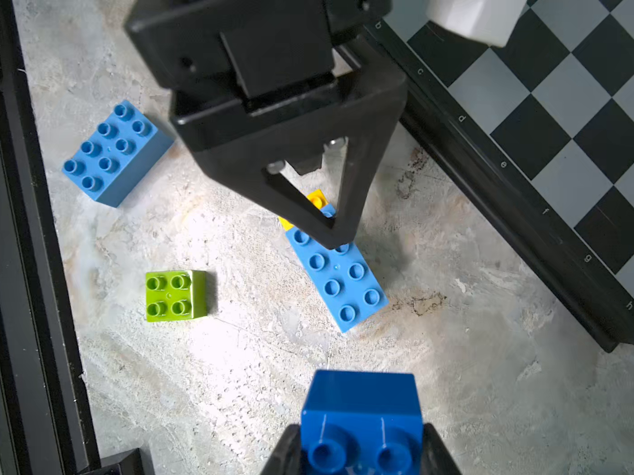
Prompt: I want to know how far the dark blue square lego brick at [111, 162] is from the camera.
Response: The range from the camera to the dark blue square lego brick at [111, 162] is 20.3 cm.

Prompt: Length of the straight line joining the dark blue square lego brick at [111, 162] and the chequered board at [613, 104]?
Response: The chequered board at [613, 104] lies at a distance from the dark blue square lego brick at [111, 162] of about 33.7 cm.

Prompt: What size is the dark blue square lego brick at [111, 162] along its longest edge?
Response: From one end to the other, the dark blue square lego brick at [111, 162] is roughly 6.2 cm.

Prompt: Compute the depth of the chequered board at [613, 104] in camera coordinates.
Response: Seen from the camera, the chequered board at [613, 104] lies at a depth of 20.2 cm.

